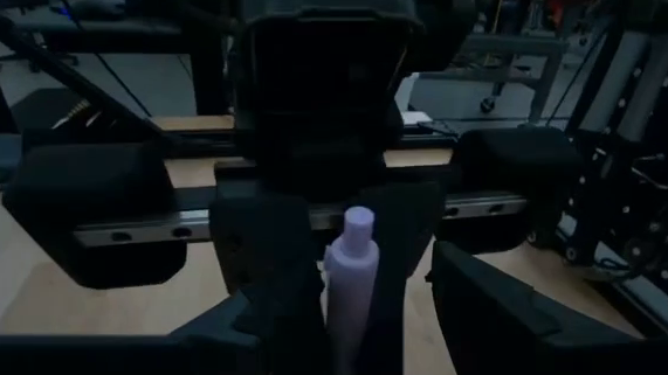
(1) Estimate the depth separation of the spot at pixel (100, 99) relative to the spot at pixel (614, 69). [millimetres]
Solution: 200 mm.
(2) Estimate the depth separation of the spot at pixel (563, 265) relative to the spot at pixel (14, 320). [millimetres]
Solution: 117 mm.
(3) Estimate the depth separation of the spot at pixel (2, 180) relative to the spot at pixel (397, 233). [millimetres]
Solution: 377 mm.
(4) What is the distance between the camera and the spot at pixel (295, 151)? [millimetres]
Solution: 135 mm.
